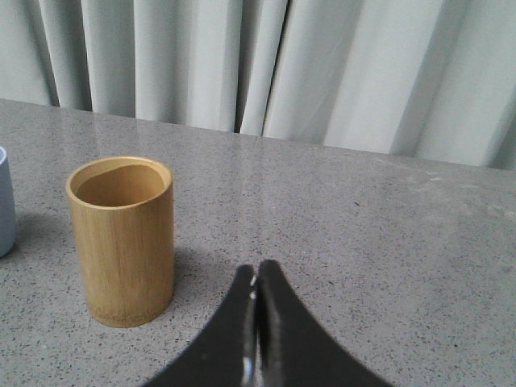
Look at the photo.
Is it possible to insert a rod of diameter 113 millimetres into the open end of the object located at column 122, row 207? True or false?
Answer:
False
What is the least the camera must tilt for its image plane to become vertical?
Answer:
32°
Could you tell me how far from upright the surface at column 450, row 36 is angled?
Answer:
1°
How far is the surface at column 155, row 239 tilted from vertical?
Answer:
0°
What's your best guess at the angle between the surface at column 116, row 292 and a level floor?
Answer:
88°
